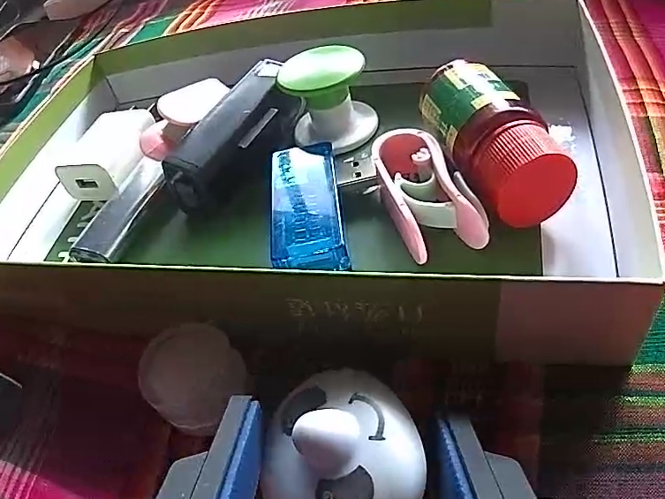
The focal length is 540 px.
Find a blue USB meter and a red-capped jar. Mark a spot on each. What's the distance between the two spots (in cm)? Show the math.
Blue USB meter: pixel (306, 220), depth ≈ 16.1 cm
Red-capped jar: pixel (497, 139), depth ≈ 14.6 cm
Difference across the image ≈ 5.9 cm
Depth difference = 16.1 − 14.6 = 1.5 cm
Distance = √(difference across the image² + depth difference²) = √(5.9² + 1.5²) = 6.1 cm
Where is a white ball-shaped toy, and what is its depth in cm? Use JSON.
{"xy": [344, 458], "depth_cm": 10.4}
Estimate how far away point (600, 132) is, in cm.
17.0
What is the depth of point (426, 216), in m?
0.159
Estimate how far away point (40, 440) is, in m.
0.150
